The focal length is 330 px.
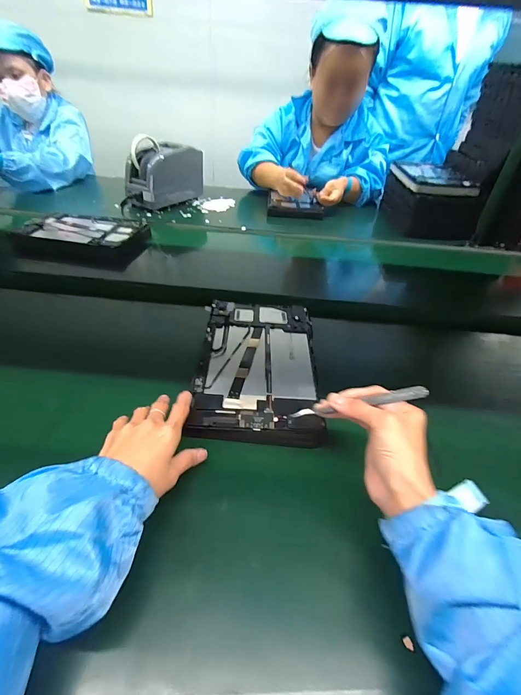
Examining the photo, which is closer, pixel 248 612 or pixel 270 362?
pixel 248 612

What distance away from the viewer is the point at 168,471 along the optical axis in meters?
0.274

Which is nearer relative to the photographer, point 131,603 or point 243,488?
point 131,603

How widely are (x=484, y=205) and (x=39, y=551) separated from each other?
1.010 meters

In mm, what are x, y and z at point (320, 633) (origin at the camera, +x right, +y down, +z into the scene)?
(50, 236, 274)

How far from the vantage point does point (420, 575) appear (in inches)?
8.12

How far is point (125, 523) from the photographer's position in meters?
0.229

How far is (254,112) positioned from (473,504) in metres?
2.319

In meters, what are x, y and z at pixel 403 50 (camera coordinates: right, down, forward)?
(0.462, -0.958, 1.070)

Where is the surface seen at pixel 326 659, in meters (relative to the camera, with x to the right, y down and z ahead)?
(0.053, 0.249, 0.264)

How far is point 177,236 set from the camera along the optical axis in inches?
39.97

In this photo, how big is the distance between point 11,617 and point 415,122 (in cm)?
154.2

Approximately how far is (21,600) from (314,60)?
118.7 cm

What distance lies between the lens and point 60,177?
40.00 inches

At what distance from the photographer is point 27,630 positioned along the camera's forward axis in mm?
190

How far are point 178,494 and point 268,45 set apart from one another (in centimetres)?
229.6

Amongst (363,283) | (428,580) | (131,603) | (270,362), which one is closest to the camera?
(428,580)

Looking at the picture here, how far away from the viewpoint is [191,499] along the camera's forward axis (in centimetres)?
30.1

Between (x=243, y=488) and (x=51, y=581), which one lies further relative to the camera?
(x=243, y=488)

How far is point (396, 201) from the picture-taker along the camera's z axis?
35.61 inches

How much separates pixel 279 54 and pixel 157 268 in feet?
5.645

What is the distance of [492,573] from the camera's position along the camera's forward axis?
0.627ft

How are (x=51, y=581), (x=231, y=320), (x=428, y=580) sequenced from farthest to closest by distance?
(x=231, y=320), (x=428, y=580), (x=51, y=581)
